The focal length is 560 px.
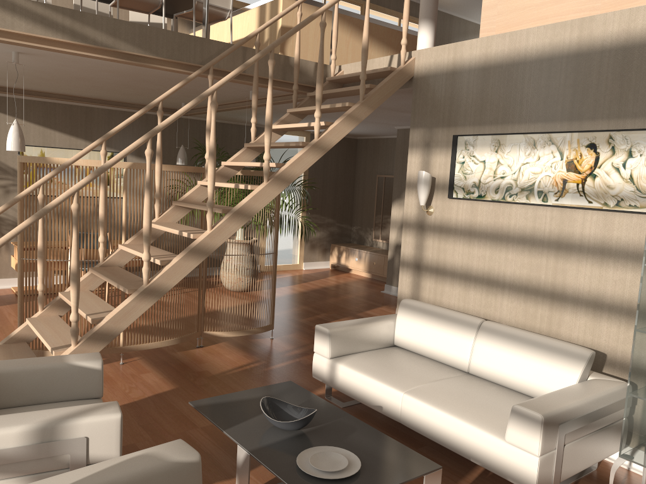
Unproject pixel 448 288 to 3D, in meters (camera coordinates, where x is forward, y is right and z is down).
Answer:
(4.41, 0.99, 0.37)

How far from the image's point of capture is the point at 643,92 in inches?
127

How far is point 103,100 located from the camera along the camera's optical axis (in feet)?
24.3

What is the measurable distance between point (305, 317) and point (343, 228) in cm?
405

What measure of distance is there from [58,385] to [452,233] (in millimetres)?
2912

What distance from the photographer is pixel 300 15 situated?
197 inches

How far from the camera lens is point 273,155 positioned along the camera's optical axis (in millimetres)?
9229

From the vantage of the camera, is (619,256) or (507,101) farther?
(507,101)

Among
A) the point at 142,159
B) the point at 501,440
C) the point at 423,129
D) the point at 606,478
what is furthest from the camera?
the point at 142,159

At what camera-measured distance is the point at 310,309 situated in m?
6.86

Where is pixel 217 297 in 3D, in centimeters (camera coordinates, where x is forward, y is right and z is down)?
(726, -136, 72)

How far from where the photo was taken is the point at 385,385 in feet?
11.2

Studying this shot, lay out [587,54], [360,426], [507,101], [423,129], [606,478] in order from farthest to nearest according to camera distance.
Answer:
[423,129] → [507,101] → [587,54] → [606,478] → [360,426]

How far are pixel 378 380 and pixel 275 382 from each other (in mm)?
1169

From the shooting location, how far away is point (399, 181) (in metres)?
7.96

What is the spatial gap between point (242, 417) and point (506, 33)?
123 inches

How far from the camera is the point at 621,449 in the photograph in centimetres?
276

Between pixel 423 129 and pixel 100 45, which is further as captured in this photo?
pixel 423 129

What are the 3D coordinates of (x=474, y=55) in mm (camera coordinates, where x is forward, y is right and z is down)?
(4163, 1129, -1387)

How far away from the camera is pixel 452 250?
4.36m

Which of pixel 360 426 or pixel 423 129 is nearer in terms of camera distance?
pixel 360 426

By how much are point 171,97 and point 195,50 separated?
94.7 inches

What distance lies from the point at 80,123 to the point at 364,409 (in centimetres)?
560
